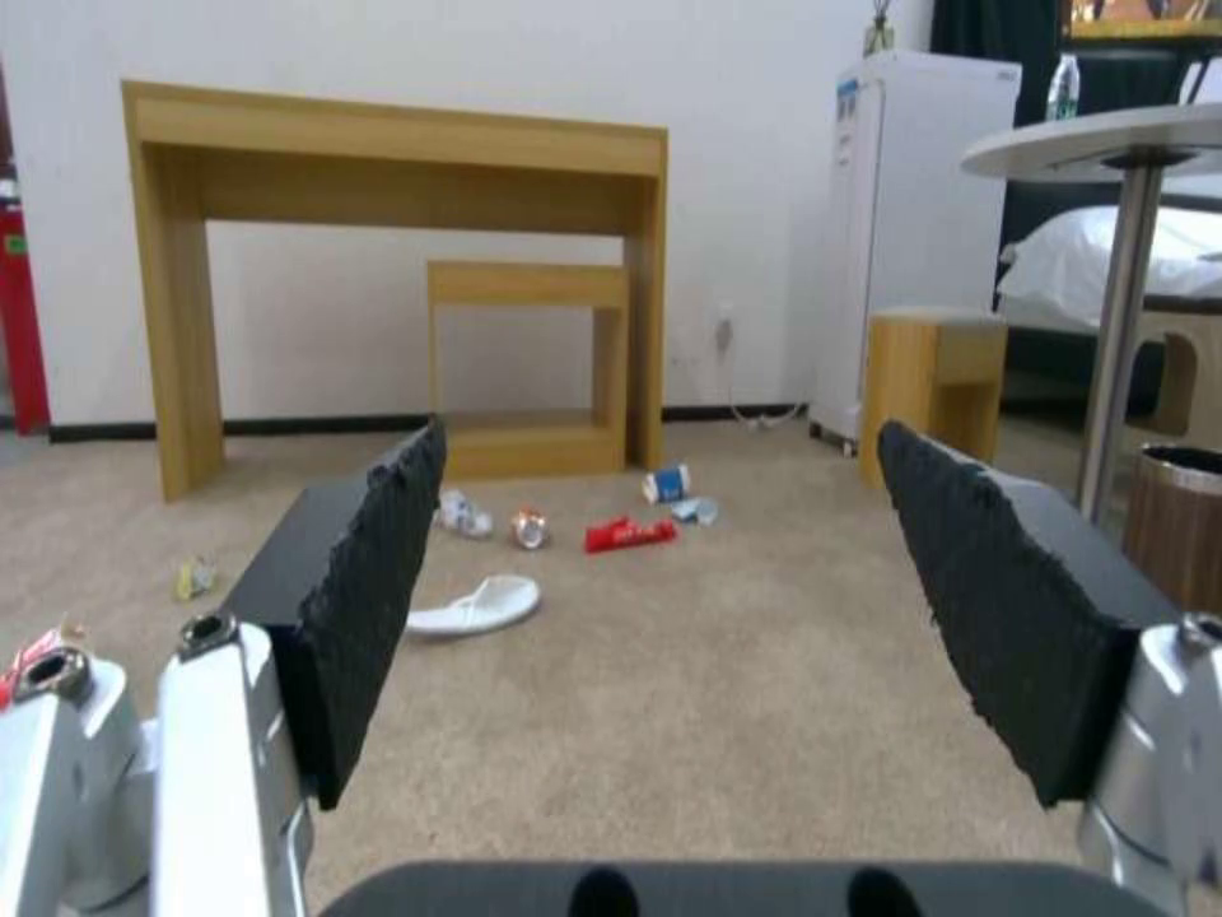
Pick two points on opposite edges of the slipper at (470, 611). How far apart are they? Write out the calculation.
True span: about 22.5 cm
Edges: (416, 633), (537, 585)
Span in the image = sqrt((537 - 416)^2 + (633 - 585)^2) = 130 px
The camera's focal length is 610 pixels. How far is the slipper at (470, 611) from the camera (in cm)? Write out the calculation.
Distance = focal length * true span / span in the image = 610 * 22.5 / 130 = 105.6 cm
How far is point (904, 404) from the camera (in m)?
1.756
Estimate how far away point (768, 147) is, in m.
2.479
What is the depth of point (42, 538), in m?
1.349
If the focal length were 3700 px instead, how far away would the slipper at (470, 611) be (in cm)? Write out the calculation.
Distance = focal length * true span / span in the image = 3700 * 22.5 / 130 = 640.4 cm
